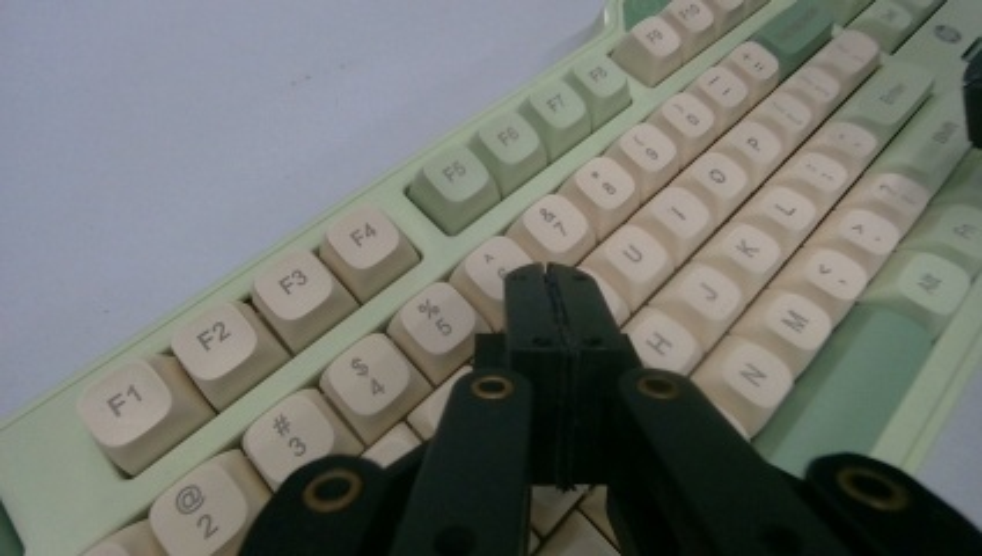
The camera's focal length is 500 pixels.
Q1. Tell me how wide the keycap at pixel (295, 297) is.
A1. 1.6 cm

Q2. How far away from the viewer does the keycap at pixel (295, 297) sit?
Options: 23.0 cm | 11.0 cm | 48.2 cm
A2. 11.0 cm

